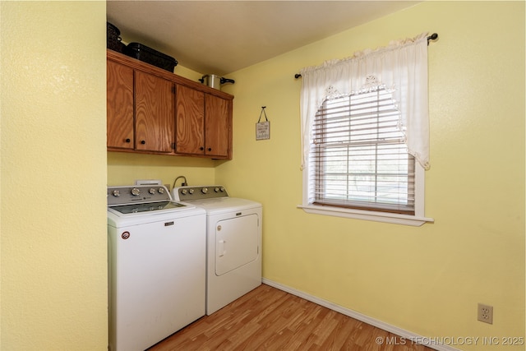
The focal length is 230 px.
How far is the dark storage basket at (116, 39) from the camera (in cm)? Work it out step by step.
Opposite edges: (107, 21), (122, 52)
True size ≈ 26.9 cm
Size in the image = √((122 - 107)² + (52 - 21)²) = 34 px
Distance = focal length · true size / size in the image = 230 · 26.9 / 34 = 182.0 cm
